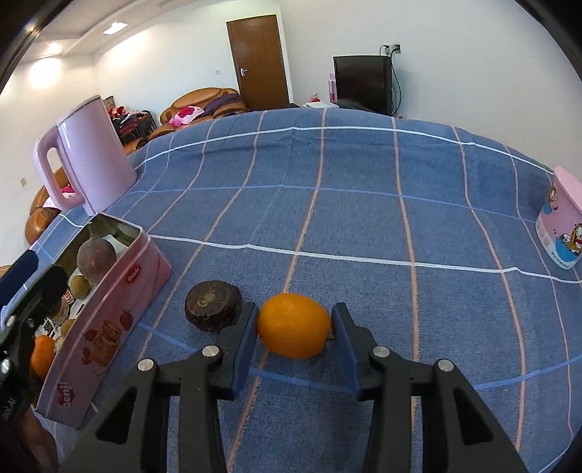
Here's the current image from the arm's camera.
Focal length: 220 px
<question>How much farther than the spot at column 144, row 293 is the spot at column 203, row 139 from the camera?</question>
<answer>14.7 centimetres.</answer>
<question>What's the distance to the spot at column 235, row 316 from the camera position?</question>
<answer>13.0 centimetres.</answer>
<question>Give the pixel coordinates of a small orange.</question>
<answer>column 294, row 325</answer>
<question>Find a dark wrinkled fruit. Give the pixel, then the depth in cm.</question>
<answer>column 212, row 305, 12.4 centimetres</answer>
